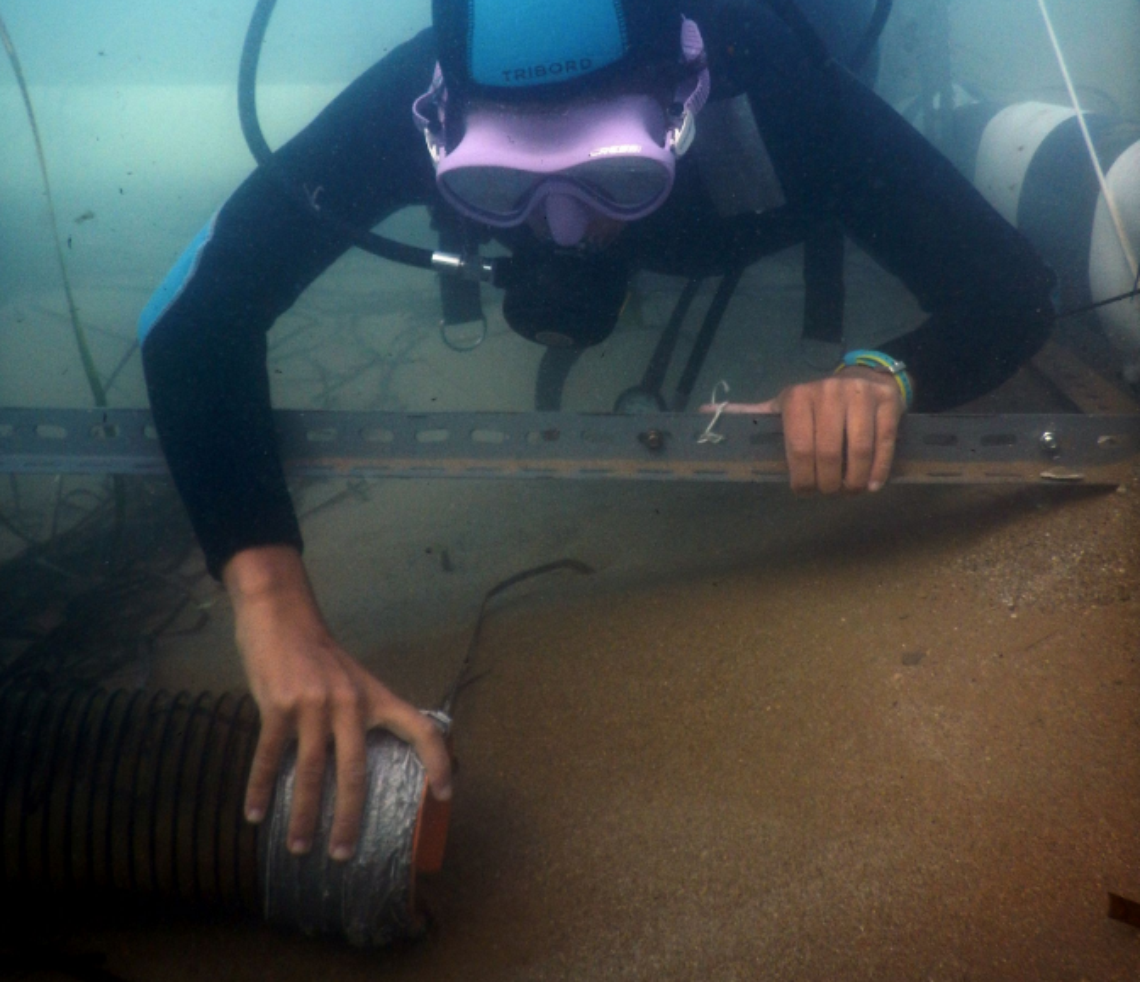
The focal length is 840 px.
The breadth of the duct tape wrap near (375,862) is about 103 millimeters.
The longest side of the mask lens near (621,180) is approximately 73 millimeters.
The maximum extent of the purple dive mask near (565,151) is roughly 178 millimeters.
